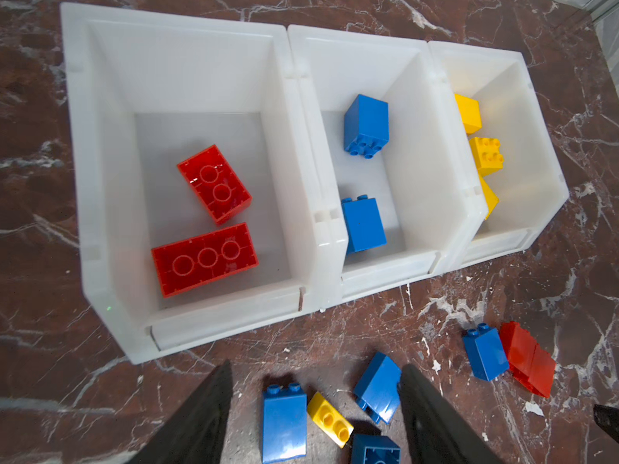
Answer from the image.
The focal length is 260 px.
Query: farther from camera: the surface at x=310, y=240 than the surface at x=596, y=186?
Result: No
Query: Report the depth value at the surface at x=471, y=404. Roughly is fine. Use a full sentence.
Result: The distance from the camera to the surface at x=471, y=404 is 25 cm.
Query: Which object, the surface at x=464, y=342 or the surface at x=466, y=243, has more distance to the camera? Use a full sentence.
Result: Of the surface at x=464, y=342 and the surface at x=466, y=243, the more distant from the viewpoint is the surface at x=464, y=342.
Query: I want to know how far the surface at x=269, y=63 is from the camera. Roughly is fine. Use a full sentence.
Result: Seen from the camera, the surface at x=269, y=63 lies at a depth of 18 cm.
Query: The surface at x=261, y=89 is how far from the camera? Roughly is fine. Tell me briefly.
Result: The surface at x=261, y=89 is at a depth of 21 cm.
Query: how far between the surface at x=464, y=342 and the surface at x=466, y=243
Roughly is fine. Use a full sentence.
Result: The 3D distance between the surface at x=464, y=342 and the surface at x=466, y=243 comes to 11 cm.
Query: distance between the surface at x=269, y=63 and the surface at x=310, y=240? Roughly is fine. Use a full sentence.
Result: The 3D distance between the surface at x=269, y=63 and the surface at x=310, y=240 comes to 12 cm.
